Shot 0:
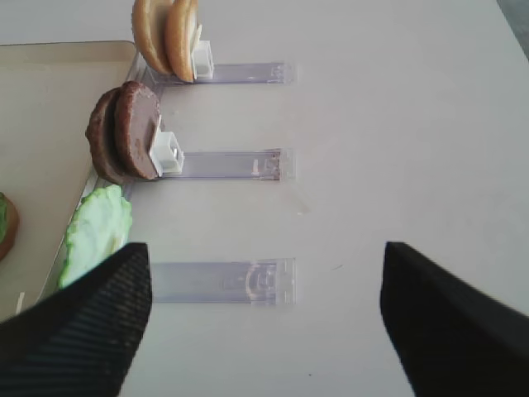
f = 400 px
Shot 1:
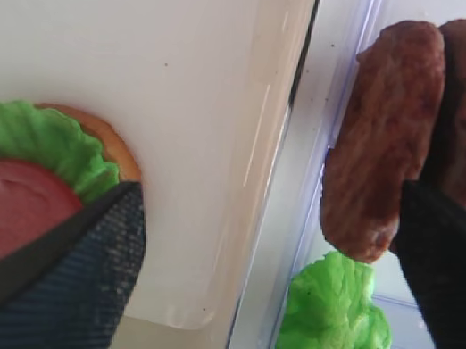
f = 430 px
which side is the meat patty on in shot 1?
Right.
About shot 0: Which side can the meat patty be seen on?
Left.
